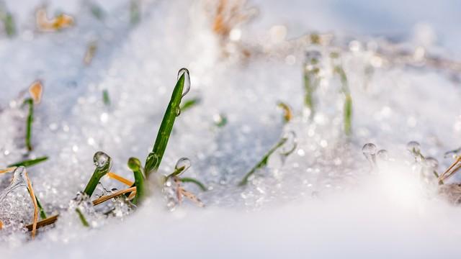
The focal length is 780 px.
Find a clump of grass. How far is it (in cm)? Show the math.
Location: (345, 92)
Edge pixels: (336, 52), (350, 134)
Size in pixels = sqrt((350 - 336)**2 + (134 - 52)**2) = 83 px
Real size ~ 2.7 cm
Distance = focal length * real size / size in pixels = 780 * 2.7 / 83 = 25.4 cm
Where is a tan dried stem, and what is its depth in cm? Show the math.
Location: (34, 205)
Edge pixels: (27, 172), (34, 237)
Size in pixels = sqrt((34 - 27)**2 + (237 - 172)**2) = 65 px
Real size ~ 1.7 cm
Distance = focal length * real size / size in pixels = 780 * 1.7 / 65 = 20.4 cm
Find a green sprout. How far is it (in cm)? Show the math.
Location: (167, 123)
Edge pixels: (147, 176), (186, 68)
Size in pixels = sqrt((186 - 147)**2 + (176 - 68)**2) = 115 px
Real size ~ 2.9 cm
Distance = focal length * real size / size in pixels = 780 * 2.9 / 115 = 19.7 cm
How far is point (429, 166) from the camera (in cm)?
20.0
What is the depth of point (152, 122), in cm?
25.9
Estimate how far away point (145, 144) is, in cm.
24.5
